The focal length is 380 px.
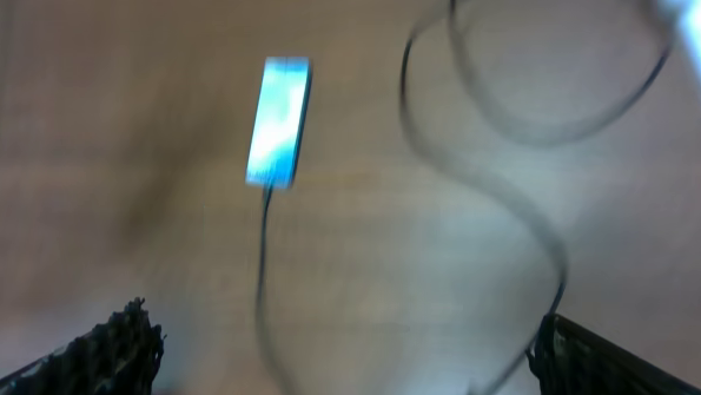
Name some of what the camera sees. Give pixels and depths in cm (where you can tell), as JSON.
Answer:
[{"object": "cable", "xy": [533, 217]}, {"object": "phone", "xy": [277, 120], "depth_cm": 51.5}]

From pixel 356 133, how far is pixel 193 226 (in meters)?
0.284

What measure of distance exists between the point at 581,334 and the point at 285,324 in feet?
1.485

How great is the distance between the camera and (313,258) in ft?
1.585

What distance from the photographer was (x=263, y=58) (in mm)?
543

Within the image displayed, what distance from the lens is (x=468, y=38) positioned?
430mm

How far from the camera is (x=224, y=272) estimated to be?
0.538m

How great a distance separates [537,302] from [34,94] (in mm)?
964

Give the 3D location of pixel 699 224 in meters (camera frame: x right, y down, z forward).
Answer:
(0.309, 0.024, 0.335)

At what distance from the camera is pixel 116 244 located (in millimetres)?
631

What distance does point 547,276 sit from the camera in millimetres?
378

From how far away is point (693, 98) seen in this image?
0.344m

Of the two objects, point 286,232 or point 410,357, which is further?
point 286,232

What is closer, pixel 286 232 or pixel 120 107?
pixel 286 232

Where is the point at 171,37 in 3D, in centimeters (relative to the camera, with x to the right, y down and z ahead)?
(-29.4, -26.4, 62.2)

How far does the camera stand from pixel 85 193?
0.675 metres

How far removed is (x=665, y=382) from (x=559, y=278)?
1.153 ft

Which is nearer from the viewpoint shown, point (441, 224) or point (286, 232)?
point (441, 224)
